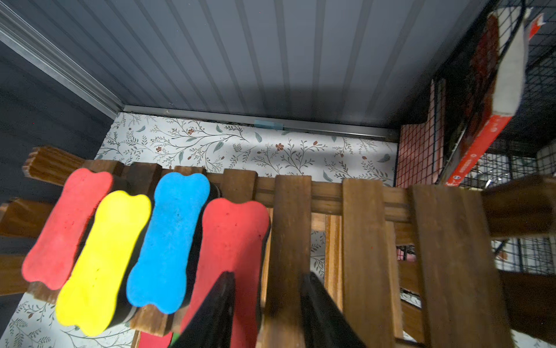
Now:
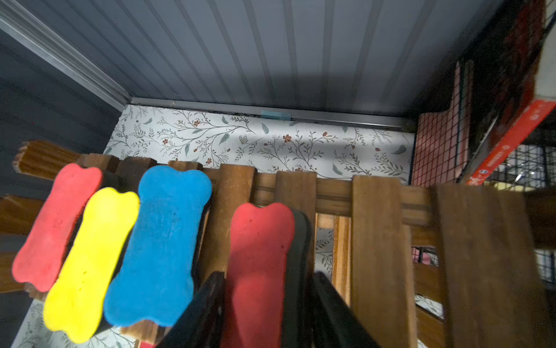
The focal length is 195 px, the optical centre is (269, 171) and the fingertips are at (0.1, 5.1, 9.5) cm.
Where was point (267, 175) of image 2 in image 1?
[266, 179]
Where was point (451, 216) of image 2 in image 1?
[424, 212]
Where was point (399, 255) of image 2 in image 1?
[383, 246]
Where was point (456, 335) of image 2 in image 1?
[430, 312]
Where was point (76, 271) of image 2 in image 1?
[89, 269]
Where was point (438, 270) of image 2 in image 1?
[416, 262]
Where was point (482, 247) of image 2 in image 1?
[449, 237]
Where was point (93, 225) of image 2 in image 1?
[105, 226]
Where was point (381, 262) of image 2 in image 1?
[368, 252]
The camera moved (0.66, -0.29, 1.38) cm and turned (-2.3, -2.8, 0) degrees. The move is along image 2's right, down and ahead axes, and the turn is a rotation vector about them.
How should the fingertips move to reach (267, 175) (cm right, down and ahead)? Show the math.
In image 1: (266, 179)
Lens distortion: small
With the camera's turn undone = (266, 179) rotated by (2.3, 2.8, 0) degrees = (276, 171)
Shift in x = 276 - 267 = 9 px, too small to triangulate
Estimated depth ≈ 12.8 cm
Right of the camera = (x - centre x) * depth / focal length = (267 - 269) * 12.8 / 195 = -0.1 cm
Down from the camera = (y - centre y) * depth / focal length = (175 - 171) * 12.8 / 195 = 0.3 cm
Offset = (right, down, depth) - fingertips = (-0.1, 0.3, 12.8) - (0.1, 5.1, 9.5) = (-0.2, -4.8, 3.3) cm
Between the fingers? no
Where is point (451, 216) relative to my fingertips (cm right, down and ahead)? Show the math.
In image 1: (424, 212)
Lens distortion: small
With the camera's turn undone = (424, 212) rotated by (2.3, 2.8, 0) degrees = (439, 205)
Shift in x = 439 - 451 = -12 px
Pixels from centre = 439 - 269 = 170 px
Depth = (focal length * move right - pixels from centre * move ahead) / shift = (195 * 0.66 - 170 * 1.38) / (-12) = (128.7 - 234.6) / (-12) = -105.9 / (-12) = 8.8 cm
Right of the camera = (x - centre x) * depth / focal length = (451 - 269) * 8.8 / 195 = 8.2 cm
Down from the camera = (y - centre y) * depth / focal length = (216 - 171) * 8.8 / 195 = 2.0 cm
Offset = (right, down, depth) - fingertips = (8.2, 2.0, 8.8) - (0.1, 5.1, 9.5) = (8.1, -3.1, -0.7) cm
Between the fingers? no
